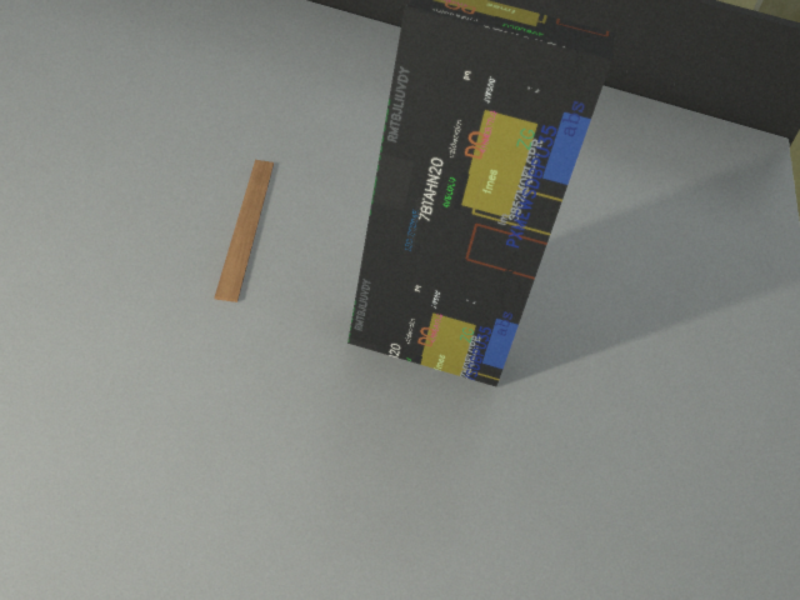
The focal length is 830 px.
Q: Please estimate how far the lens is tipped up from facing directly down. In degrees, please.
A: 49°
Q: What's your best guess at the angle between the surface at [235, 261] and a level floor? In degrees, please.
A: 0°
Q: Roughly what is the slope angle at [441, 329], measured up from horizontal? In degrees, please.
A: 90°
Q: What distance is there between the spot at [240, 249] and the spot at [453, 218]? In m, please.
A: 0.197 metres
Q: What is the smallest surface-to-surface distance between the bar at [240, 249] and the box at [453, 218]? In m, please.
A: 0.081 metres
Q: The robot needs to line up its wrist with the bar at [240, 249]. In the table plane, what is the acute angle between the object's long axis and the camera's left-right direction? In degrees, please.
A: 88°
